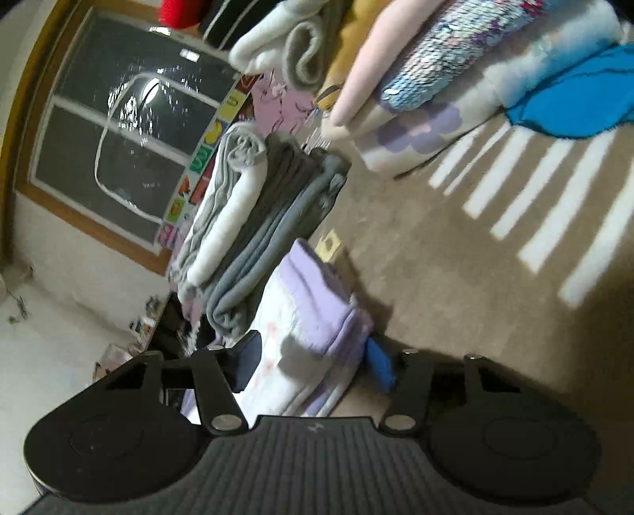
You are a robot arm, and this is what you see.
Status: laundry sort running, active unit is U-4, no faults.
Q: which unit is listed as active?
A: The active unit is U-4.
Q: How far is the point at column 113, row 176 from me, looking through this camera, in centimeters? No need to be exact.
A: 144
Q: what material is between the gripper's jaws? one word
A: Fabric
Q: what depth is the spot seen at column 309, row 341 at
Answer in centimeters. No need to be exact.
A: 13
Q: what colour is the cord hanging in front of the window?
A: white
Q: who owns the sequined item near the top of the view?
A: I can't tell who owns it from a photo.
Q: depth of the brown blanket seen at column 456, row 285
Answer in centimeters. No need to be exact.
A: 11
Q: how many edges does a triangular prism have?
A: A triangular prism has nine edges.
